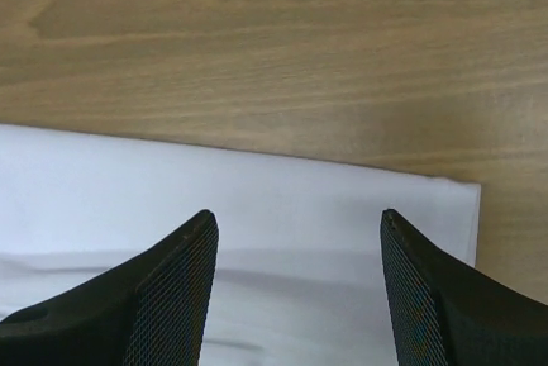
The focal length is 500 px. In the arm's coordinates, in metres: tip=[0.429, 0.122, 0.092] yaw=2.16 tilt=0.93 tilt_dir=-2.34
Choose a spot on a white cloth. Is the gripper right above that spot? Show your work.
White cloth: pixel (22, 213)
Going straight down, the gripper lands at: (349, 203)
Error right in the image ~ -0.182 m
Error up in the image ~ -0.006 m
Image right, in the arm's axes = (cos(yaw), sin(yaw)) = (cos(2.16), sin(2.16)) = (-0.556, 0.831)
Image up, in the arm's axes = (-sin(yaw), cos(yaw)) = (-0.831, -0.556)
Move = error right * image right + error up * image up = -0.182 * (-0.556, 0.831) + (-0.006) * (-0.831, -0.556) = (0.106, -0.148) m
New position = tip + move = (0.429, 0.122) + (0.106, -0.148) = (0.535, -0.026) m
Length of the move = sqrt(0.106**2 + (-0.148)**2) = 0.182 m
Lined up (within 0.02 m)? 0.182 >= 0.02, so no
